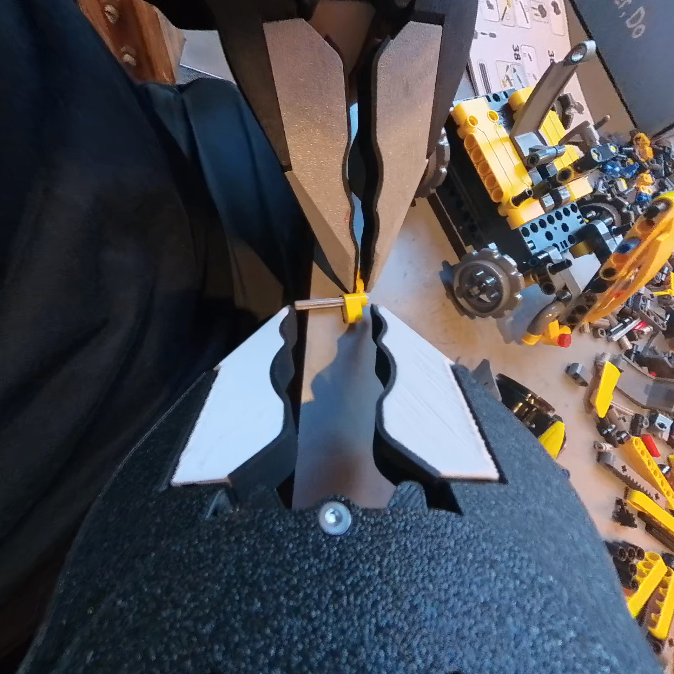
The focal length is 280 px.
Q1. Tell me the distance between the camera and point (69,476). A rough figure will do.
A1. ~10 cm

Q2. Please report the distance between the lens and point (257,110). A rough figure will do.
A2. ~10 cm

Q3. For this photo, is point (224,336) or point (613,127) closer to the camera?
A3. Point (224,336)

Q4. please estimate depth for point (183,263)
A rough figure will do.
A4. ~12 cm

